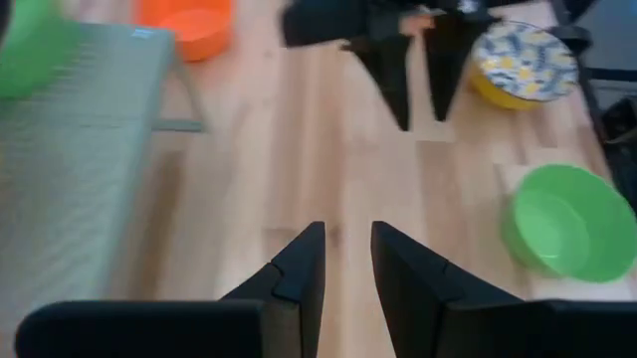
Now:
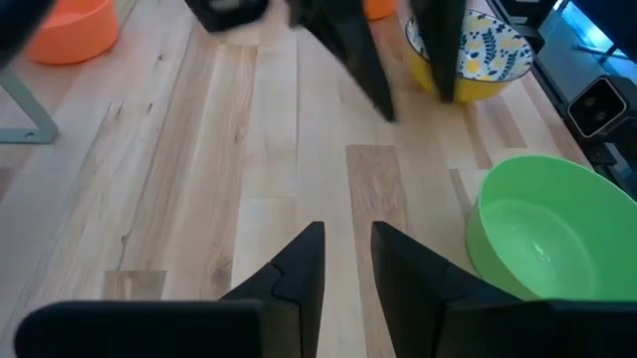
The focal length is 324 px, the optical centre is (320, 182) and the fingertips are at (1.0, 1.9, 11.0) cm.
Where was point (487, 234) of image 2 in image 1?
[518, 218]
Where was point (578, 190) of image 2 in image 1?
[591, 192]
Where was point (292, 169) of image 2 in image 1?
[377, 158]
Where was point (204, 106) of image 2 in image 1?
[307, 102]
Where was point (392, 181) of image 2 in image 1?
[451, 171]
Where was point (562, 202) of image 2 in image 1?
[578, 199]
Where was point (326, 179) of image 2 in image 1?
[402, 168]
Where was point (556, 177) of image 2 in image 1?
[576, 181]
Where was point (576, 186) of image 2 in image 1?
[590, 190]
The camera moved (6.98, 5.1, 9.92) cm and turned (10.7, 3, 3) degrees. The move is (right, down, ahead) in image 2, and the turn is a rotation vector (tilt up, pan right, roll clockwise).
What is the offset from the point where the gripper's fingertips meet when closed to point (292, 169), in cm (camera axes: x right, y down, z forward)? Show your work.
Match in image 1: (377, 158)
Lens distortion: small
Corrected for the turn = (377, 158) rotated by (-10.7, -3, -3) degrees = (360, 216)
Parallax in x = 360 - 292 = 68 px
Pixels from centre = 360 - 320 = 40 px
Depth = (focal length × move right - pixels from centre × move ahead) / parallax = (324 × 6.98 - 40 × 9.92) / 68 = (2261.52 - 396.8) / 68 = 1864.72 / 68 = 27.4 cm
Right of the camera = (x - centre x) × depth / focal length = (292 - 320) × 27.4 / 324 = -2.4 cm
Down from the camera = (y - centre y) × depth / focal length = (169 - 182) × 27.4 / 324 = -1.1 cm
Offset = (right, down, depth) - fingertips = (-2.4, -1.1, 27.4) - (1.0, 1.9, 11.0) = (-3.4, -3.0, 16.4) cm
Would the fingertips close on that exact spot? no
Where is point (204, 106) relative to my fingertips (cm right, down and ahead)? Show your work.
Match in image 1: (307, 102)
Lens distortion: small
Corrected for the turn = (307, 102) rotated by (-10.7, -3, -3) degrees = (288, 165)
Parallax in x = 288 - 204 = 84 px
Pixels from centre = 288 - 320 = -32 px
Depth = (focal length × move right - pixels from centre × move ahead) / parallax = (324 × 6.98 - (-32) × 9.92) / 84 = (2261.52 - (-317.44)) / 84 = 2578.96 / 84 = 30.7 cm
Right of the camera = (x - centre x) × depth / focal length = (204 - 320) × 30.7 / 324 = -11.0 cm
Down from the camera = (y - centre y) × depth / focal length = (106 - 182) × 30.7 / 324 = -7.2 cm
Offset = (right, down, depth) - fingertips = (-11.0, -7.2, 30.7) - (1.0, 1.9, 11.0) = (-12.0, -9.1, 19.7) cm
Would the fingertips close on that exact spot? no
